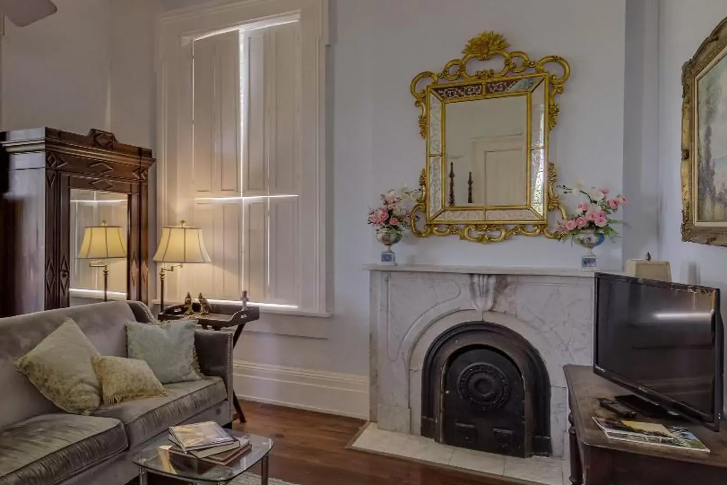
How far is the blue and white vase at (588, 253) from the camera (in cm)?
310.9
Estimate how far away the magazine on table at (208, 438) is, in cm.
219.7
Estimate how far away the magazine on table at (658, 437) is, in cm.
166.8
